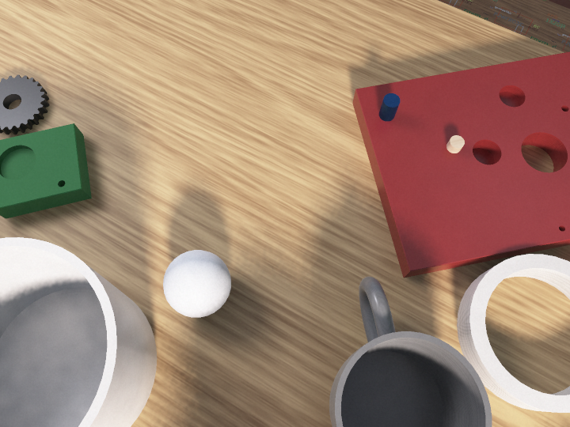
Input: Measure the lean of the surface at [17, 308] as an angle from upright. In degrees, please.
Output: 4
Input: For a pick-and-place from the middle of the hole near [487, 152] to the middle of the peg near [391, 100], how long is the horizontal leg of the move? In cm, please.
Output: 8
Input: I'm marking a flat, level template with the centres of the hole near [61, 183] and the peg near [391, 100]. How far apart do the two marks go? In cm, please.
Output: 24
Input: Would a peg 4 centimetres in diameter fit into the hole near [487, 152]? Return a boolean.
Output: False
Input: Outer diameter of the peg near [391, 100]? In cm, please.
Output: 1
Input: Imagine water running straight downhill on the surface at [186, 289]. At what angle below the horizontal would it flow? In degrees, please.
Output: 22
